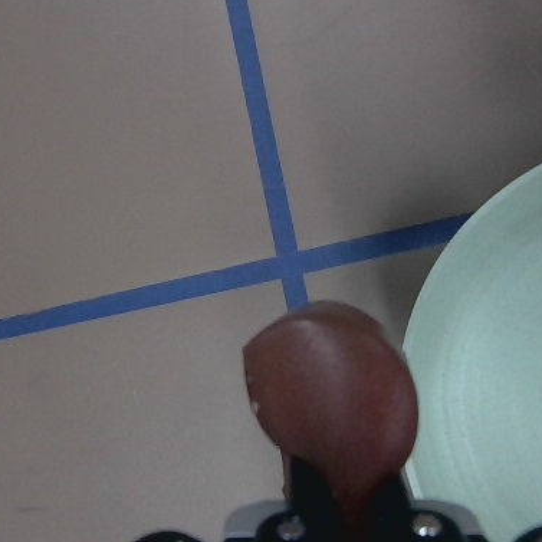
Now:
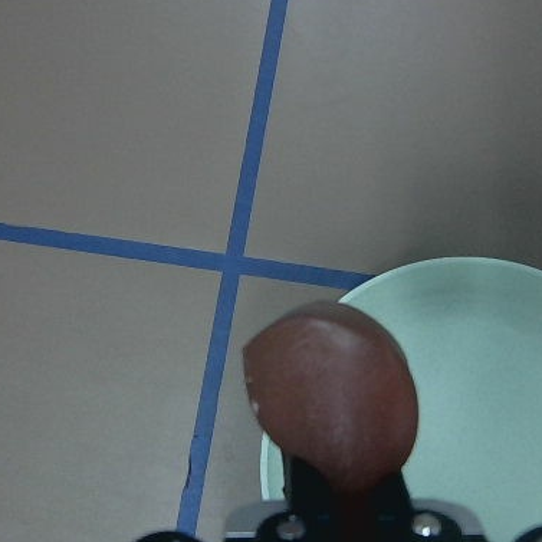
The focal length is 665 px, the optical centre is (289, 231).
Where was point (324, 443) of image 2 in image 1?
moved
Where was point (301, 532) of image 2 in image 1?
on the gripper
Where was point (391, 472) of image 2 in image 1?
on the gripper
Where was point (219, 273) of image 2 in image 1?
[278, 282]
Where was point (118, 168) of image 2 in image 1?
[117, 204]
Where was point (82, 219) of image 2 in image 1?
[100, 277]
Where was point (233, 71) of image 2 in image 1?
[201, 35]
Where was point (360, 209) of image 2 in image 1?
[416, 139]
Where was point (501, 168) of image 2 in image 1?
out of view
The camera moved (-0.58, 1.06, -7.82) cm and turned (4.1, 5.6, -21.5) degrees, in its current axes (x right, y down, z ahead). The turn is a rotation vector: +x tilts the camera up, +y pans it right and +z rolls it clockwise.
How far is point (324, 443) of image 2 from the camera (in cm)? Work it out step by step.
Same point in image 1: it moved, so can't triangulate
Depth: about 14.4 cm
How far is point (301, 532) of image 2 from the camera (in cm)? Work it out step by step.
Same point in image 1: it moves with the camera, so can't triangulate
Depth: about 11.3 cm
